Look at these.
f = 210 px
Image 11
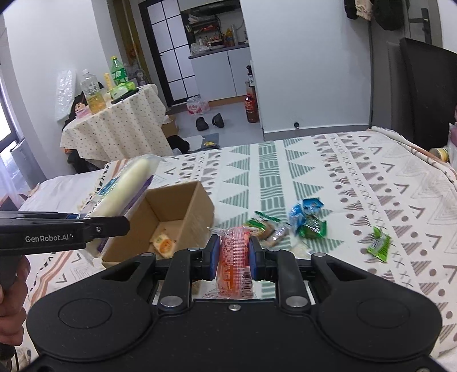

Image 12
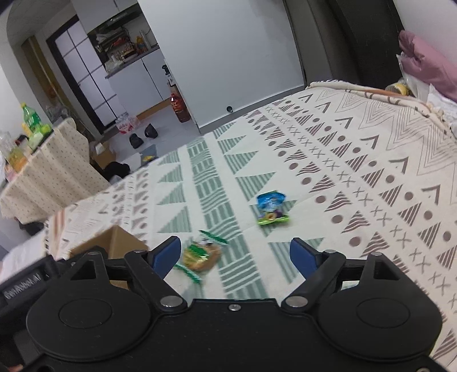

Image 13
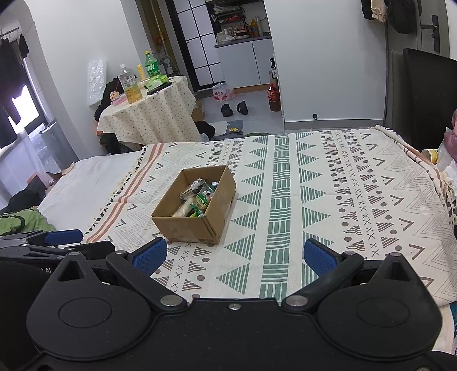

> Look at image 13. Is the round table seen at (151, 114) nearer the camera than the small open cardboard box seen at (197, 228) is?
No.
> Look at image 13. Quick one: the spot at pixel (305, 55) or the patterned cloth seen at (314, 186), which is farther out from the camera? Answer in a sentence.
Comparing the patterned cloth seen at (314, 186) with the spot at pixel (305, 55), the object at greater depth is the spot at pixel (305, 55).
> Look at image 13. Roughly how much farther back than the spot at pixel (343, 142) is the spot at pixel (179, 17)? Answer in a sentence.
The range offset of the spot at pixel (179, 17) beyond the spot at pixel (343, 142) is 1838 mm.
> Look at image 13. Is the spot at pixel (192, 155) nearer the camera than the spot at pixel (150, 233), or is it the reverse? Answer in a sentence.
Out of the spot at pixel (192, 155) and the spot at pixel (150, 233), closest to the camera is the spot at pixel (150, 233).
